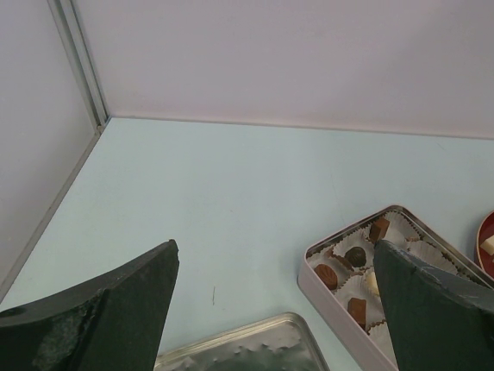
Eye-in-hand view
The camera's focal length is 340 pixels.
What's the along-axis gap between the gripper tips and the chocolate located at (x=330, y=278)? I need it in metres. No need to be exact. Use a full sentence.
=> The along-axis distance from the fingertips to the chocolate located at (x=330, y=278) works out to 0.12 m.
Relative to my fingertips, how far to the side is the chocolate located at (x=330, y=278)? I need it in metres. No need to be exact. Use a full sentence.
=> Relative to the jaws, the side-to-side position of the chocolate located at (x=330, y=278) is 0.07 m to the right.
